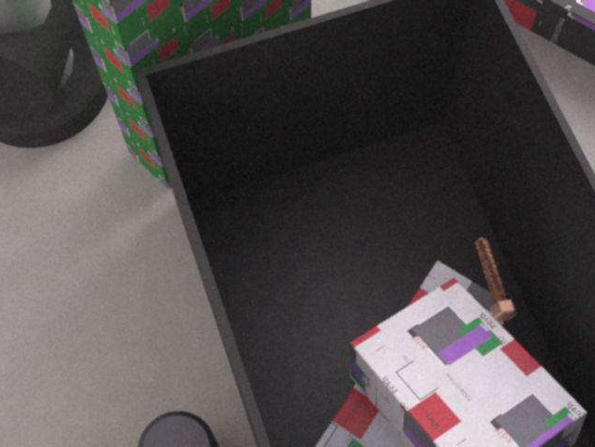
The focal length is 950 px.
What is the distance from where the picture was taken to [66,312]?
81.4 cm

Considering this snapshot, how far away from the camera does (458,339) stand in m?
0.666

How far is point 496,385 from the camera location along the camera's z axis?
0.643m

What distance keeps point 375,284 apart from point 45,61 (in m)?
0.331

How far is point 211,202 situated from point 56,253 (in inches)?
5.62

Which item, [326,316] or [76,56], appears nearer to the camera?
[326,316]

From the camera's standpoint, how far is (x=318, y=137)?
2.695 ft

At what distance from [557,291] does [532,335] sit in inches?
3.12

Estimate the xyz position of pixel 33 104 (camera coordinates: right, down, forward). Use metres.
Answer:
(-0.225, -0.101, 0.815)

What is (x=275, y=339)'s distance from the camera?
31.51 inches

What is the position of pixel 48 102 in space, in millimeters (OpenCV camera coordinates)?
(-211, -102, 808)

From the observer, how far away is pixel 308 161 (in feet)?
2.812

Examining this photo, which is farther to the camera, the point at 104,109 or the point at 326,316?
the point at 104,109

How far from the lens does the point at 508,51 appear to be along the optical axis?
0.677 metres

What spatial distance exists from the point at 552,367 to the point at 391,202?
0.646 feet

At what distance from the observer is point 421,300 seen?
689 mm

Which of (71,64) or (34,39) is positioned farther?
(71,64)
